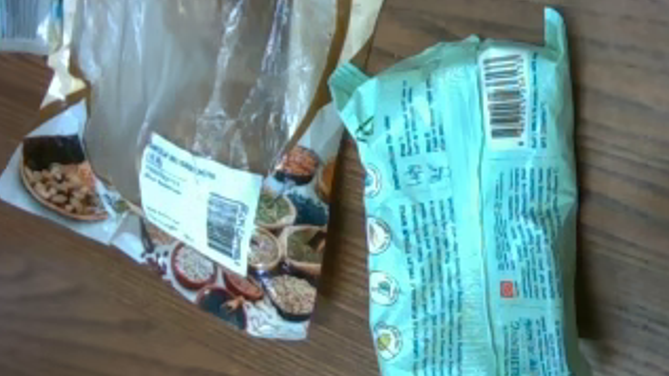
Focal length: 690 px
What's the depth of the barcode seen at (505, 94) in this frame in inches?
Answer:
Approximately 7.8 in.
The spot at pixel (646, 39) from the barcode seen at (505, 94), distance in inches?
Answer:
Approximately 1.7 in.
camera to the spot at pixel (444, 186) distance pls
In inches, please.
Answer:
Approximately 8.4 in.
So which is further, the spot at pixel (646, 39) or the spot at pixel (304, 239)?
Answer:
The spot at pixel (304, 239).
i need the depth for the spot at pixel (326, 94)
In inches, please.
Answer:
Approximately 9.5 in.
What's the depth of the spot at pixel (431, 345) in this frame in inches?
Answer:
Approximately 8.6 in.
